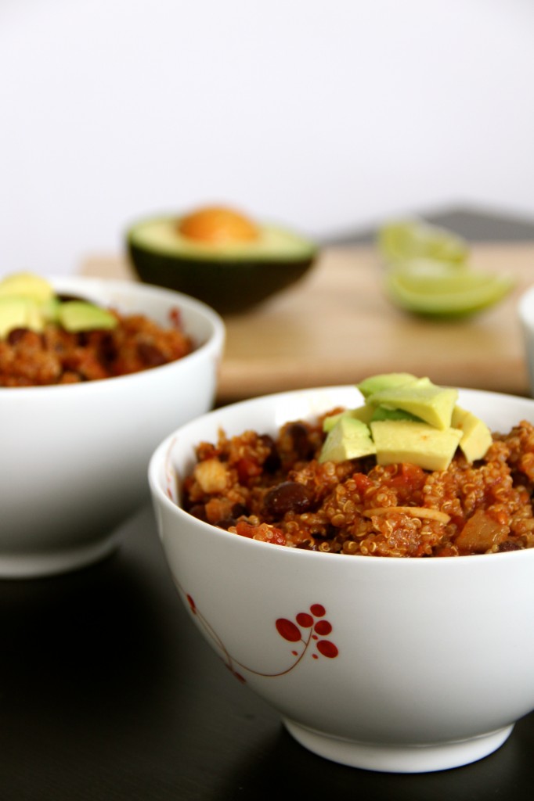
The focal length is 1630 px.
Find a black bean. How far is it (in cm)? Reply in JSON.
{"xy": [288, 499], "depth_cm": 46.4}
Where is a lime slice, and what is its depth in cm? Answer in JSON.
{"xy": [444, 289], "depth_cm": 79.3}
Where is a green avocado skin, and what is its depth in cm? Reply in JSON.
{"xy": [219, 276], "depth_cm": 77.1}
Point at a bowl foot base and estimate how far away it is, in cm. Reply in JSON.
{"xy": [398, 752], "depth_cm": 44.7}
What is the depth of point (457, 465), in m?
0.469
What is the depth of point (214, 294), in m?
0.781
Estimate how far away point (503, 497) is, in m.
0.460
